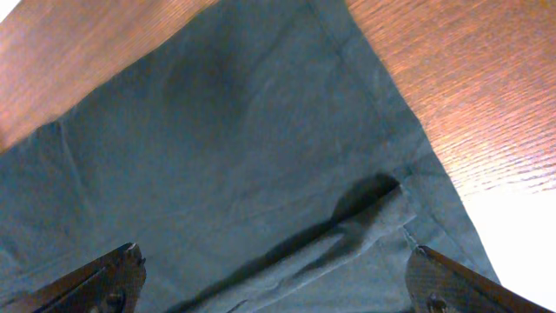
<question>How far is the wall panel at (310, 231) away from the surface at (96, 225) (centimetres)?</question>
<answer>wall panel not found</answer>
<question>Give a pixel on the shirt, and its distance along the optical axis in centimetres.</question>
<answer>(217, 149), 27.8 cm</answer>
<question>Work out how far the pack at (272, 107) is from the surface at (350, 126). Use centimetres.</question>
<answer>pack not visible</answer>
